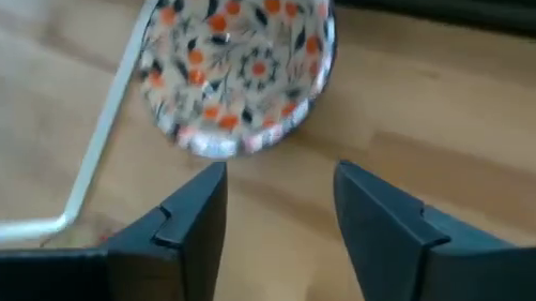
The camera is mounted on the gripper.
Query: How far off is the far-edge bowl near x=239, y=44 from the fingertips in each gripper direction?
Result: 0.019 m to the left, 0.017 m up and 0.146 m forward to get there.
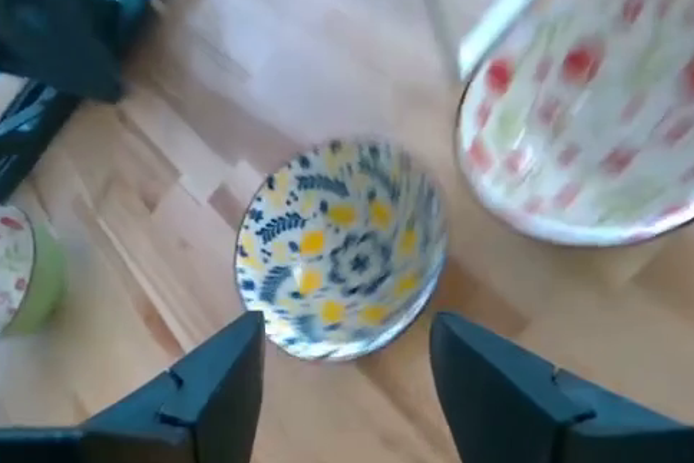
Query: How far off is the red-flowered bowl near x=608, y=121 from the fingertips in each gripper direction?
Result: 0.150 m to the right, 0.033 m up and 0.161 m forward to get there.
